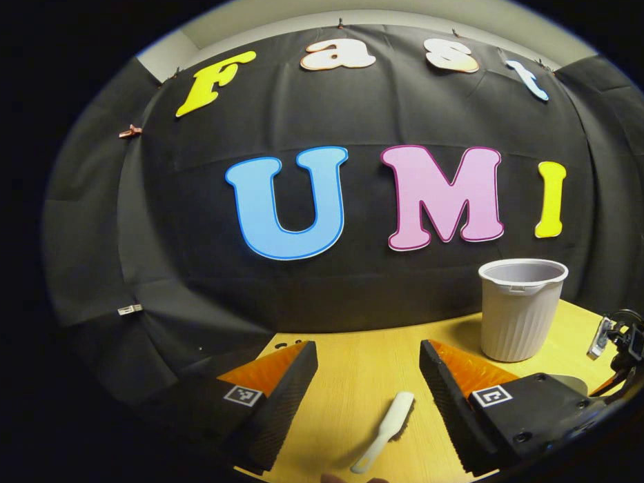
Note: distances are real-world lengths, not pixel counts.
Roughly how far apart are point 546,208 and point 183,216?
108.6cm

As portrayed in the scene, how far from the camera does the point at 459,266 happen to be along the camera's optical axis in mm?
485

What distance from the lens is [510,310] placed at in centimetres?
28.6

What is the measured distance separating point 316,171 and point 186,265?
480 millimetres

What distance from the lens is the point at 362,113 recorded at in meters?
0.435

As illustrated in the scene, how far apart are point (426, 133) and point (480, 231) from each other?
31.5 centimetres

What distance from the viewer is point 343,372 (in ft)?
1.352

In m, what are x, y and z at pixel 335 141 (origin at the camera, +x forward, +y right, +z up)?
(0.459, 0.022, 0.261)

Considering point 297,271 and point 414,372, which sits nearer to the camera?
point 414,372

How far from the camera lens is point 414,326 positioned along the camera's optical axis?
548 mm

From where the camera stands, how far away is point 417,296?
517 mm

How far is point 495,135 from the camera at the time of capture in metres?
0.396

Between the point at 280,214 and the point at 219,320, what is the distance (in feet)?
1.362

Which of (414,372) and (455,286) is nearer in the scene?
(414,372)

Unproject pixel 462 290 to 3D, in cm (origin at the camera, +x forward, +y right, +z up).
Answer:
(49.8, 37.8, -15.4)

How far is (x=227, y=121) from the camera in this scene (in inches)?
18.63

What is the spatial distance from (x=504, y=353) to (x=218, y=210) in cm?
78.5

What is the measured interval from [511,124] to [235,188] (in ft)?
2.627

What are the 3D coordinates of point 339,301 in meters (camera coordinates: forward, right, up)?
(0.544, 0.042, -0.175)

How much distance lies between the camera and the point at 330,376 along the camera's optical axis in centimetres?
40.7
